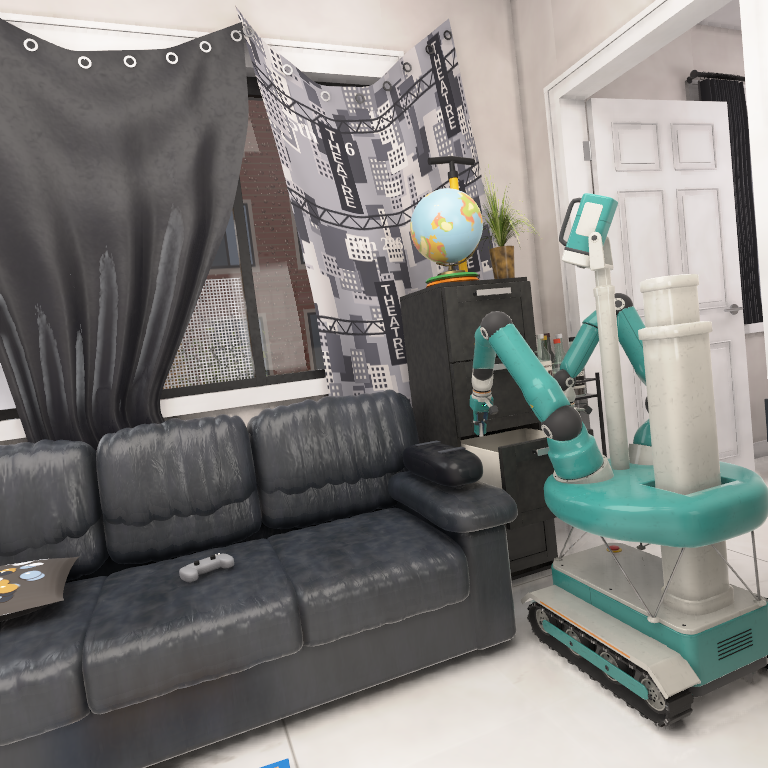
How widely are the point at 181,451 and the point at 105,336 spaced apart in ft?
1.969

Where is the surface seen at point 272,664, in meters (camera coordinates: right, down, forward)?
(-0.291, 0.731, 1.396)

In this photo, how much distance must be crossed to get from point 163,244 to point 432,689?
1.835m

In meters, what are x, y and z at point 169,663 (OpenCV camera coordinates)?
(-0.505, 0.657, 1.260)

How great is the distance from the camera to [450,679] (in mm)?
1543

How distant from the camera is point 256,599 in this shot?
4.541ft

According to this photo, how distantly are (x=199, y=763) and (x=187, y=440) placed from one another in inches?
36.07

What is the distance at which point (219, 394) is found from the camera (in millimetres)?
2215

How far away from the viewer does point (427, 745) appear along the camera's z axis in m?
1.298

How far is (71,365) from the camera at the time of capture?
1.962 meters

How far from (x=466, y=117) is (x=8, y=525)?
248.5cm

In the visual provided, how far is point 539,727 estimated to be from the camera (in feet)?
4.311

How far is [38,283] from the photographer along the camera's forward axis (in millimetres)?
1935

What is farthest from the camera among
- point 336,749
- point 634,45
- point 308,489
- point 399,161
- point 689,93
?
point 689,93

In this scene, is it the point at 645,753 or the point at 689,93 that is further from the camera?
the point at 689,93

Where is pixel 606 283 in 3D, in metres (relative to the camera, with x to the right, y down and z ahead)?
(0.638, -0.288, 1.535)

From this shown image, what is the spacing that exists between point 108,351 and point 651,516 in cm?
188.7

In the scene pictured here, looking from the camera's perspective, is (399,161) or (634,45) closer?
(634,45)

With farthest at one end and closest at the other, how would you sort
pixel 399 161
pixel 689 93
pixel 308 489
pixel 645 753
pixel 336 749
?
pixel 689 93
pixel 399 161
pixel 308 489
pixel 336 749
pixel 645 753

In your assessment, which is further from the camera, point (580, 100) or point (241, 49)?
point (580, 100)

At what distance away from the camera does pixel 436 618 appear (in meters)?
1.567

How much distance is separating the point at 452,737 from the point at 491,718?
0.118 metres

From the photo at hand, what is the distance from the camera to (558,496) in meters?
1.454
